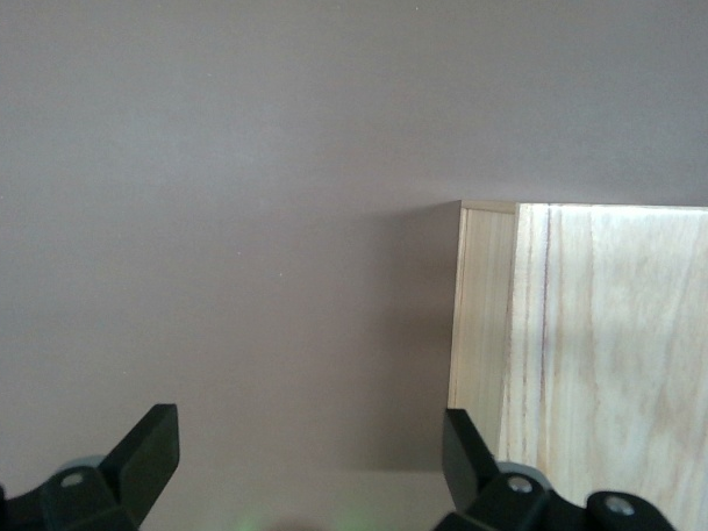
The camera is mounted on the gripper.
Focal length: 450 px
Operator: The wooden box seen at (x=592, y=342): how far in front of the fingers, along the direction the hand points, in cm? Roughly is fine.
Robot: 27
Operator: Can you see if the wooden box seen at (x=592, y=342) is left of the fingertips?
Robot: No.
